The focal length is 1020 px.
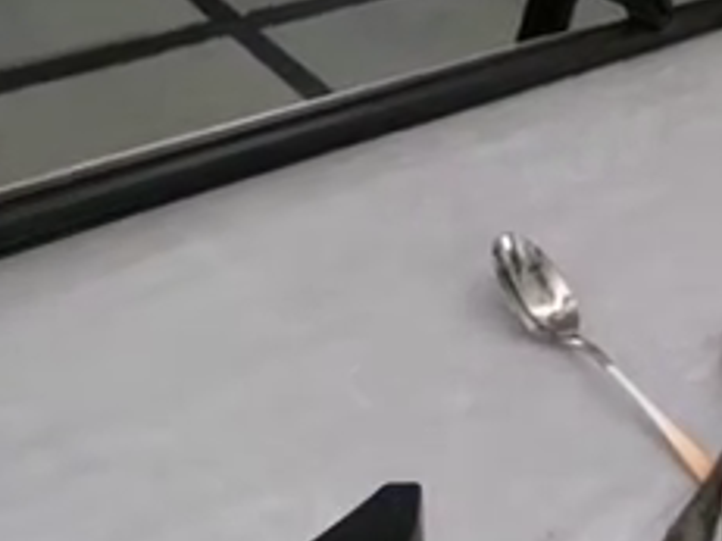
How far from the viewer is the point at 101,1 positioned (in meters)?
2.291

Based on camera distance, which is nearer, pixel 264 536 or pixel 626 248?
pixel 264 536

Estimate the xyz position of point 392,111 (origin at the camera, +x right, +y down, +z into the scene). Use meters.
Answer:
(0.018, -0.081, 0.529)

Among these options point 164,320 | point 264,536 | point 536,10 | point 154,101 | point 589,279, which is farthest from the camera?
point 154,101

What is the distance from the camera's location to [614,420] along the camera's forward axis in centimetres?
39.9

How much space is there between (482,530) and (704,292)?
0.187 metres

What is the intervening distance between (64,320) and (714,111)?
0.397m

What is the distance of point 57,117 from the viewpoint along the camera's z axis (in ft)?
6.414

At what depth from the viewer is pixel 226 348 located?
0.401 metres

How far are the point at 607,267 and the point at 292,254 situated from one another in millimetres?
148

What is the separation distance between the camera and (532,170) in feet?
1.716

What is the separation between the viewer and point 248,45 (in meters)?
2.236

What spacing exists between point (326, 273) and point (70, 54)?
181.2 cm

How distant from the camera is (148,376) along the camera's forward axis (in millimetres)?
386

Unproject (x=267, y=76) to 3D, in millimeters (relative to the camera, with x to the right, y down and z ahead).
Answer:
(-183, -394, 2162)

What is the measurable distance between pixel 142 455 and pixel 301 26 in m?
2.067

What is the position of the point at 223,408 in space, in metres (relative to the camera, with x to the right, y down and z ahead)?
(-0.049, 0.051, 0.379)

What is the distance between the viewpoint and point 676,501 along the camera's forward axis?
0.371 m

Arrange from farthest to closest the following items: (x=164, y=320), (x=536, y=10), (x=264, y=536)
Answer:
(x=536, y=10)
(x=164, y=320)
(x=264, y=536)

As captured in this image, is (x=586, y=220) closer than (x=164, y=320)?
No

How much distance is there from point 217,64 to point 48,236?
1788 mm

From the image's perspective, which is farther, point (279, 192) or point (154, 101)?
point (154, 101)

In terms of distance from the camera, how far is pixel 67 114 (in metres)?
1.968
